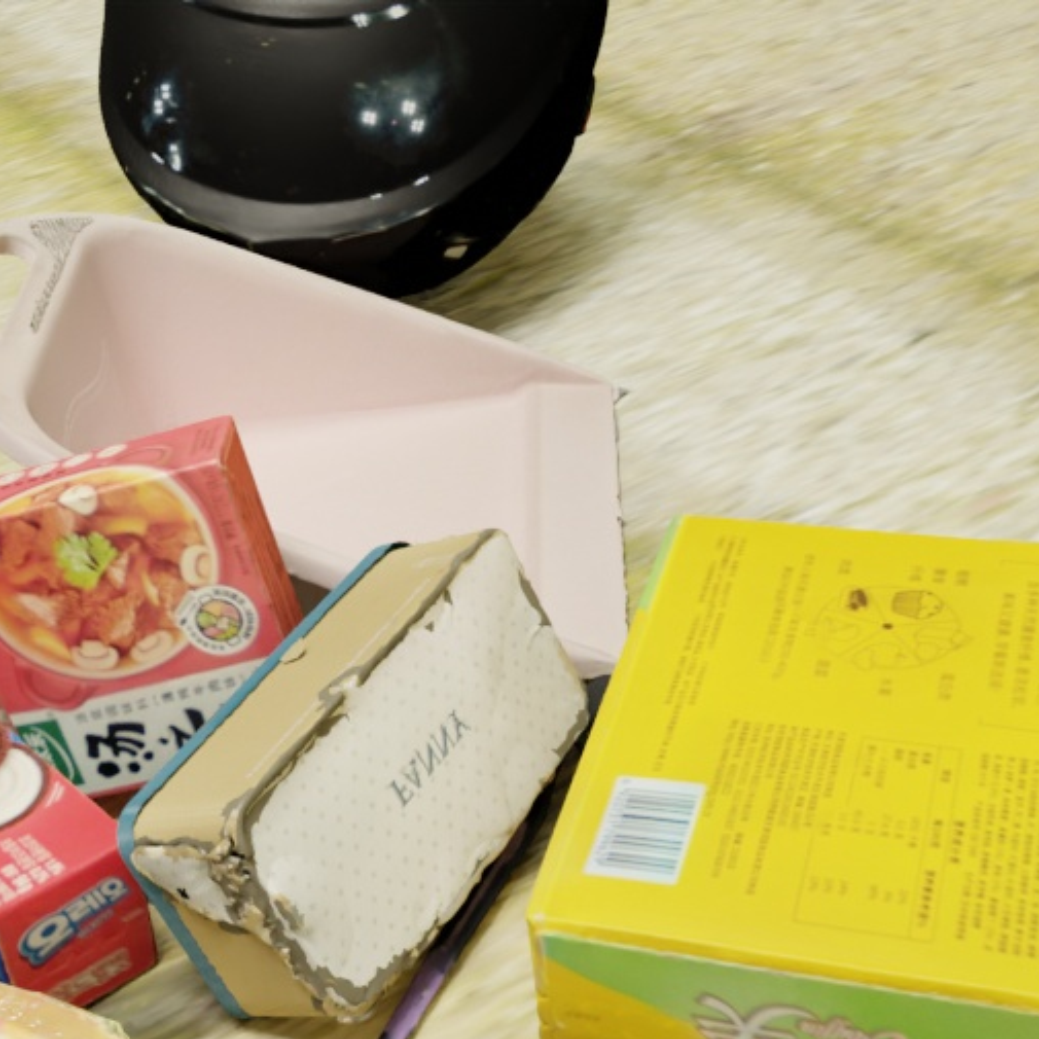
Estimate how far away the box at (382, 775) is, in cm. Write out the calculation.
Opposite edges: (541, 607), (198, 968)
Physical size ≈ 16.1 cm
Size in the image = sqrt((541 - 198)^2 + (968 - 607)^2) = 498 px
Focal length ≈ 1890 px
Distance from the camera = focal length * physical size / size in the image = 1890 * 16.1 / 498 = 61.1 cm
